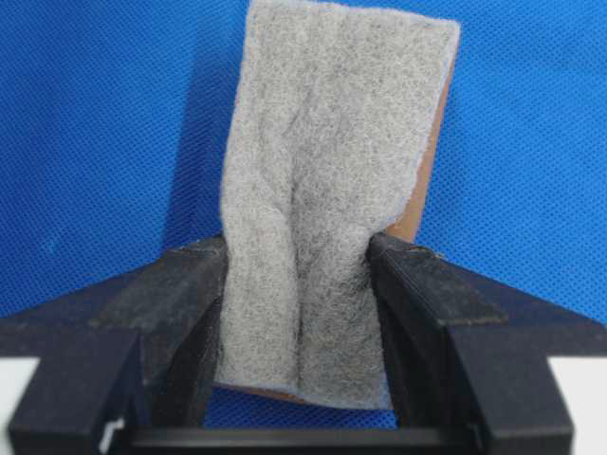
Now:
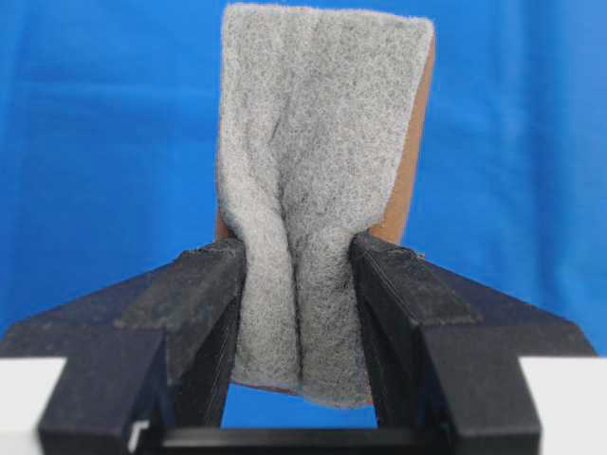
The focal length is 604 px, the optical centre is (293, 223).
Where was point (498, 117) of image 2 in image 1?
out of view
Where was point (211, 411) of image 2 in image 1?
on the gripper
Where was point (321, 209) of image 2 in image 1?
moved
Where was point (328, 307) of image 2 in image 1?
moved
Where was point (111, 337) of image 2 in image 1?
on the gripper
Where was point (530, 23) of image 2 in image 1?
out of view
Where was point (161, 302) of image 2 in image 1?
on the gripper
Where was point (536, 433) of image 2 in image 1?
on the gripper
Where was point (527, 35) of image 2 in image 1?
out of view
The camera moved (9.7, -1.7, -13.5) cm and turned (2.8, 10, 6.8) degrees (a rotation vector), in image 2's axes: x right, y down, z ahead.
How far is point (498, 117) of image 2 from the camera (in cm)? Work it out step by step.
Match in image 1: out of view, so can't triangulate
Depth ≈ 31.9 cm
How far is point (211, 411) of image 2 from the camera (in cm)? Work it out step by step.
Match in image 1: it moves with the camera, so can't triangulate
Depth ≈ 12.9 cm
